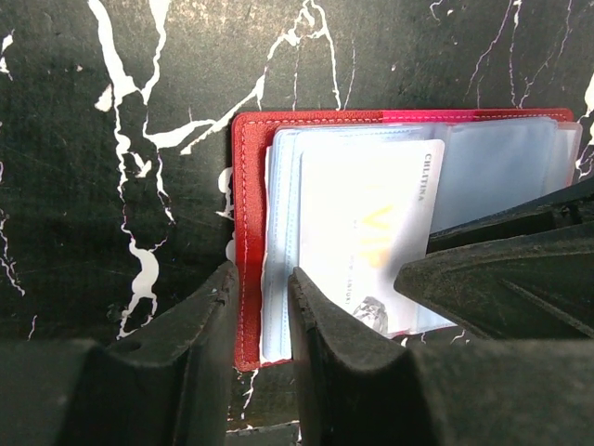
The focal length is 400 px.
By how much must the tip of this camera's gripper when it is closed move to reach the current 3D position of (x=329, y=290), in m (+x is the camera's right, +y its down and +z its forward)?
(0.026, 0.007, 0.012)

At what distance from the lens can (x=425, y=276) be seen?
0.149 meters

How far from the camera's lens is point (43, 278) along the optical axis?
124 millimetres

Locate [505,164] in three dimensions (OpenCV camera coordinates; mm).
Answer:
(89, -25, 179)

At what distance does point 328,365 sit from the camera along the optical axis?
64 mm

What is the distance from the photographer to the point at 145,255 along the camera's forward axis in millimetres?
135

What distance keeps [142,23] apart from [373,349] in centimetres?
10.6

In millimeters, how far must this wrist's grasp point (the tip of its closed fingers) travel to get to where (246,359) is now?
40

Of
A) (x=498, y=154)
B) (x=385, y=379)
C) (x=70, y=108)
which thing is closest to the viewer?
(x=385, y=379)

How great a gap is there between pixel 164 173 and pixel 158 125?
15 mm

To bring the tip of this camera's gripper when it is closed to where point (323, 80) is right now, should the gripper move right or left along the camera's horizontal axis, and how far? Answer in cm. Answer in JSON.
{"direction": "right", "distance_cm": 2.2}

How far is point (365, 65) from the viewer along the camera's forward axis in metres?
0.145

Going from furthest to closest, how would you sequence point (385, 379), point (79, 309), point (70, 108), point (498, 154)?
1. point (498, 154)
2. point (79, 309)
3. point (70, 108)
4. point (385, 379)

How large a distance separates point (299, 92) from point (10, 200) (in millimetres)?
97

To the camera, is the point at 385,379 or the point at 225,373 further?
the point at 225,373

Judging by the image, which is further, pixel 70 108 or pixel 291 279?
pixel 291 279

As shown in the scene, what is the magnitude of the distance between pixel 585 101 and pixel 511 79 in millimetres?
50

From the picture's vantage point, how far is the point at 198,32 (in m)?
0.119

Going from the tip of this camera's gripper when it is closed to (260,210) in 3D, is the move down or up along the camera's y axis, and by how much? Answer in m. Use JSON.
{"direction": "up", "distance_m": 0.024}

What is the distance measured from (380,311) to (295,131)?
0.281 feet

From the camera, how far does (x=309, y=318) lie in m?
0.096

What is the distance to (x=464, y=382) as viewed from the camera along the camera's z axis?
0.032m

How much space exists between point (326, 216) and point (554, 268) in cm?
7.3

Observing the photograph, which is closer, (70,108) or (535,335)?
(70,108)

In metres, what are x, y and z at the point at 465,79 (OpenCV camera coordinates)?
(0.067, -0.057, 0.164)

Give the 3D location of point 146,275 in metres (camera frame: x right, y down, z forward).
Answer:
(-0.053, 0.019, 0.138)

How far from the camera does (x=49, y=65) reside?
106 mm
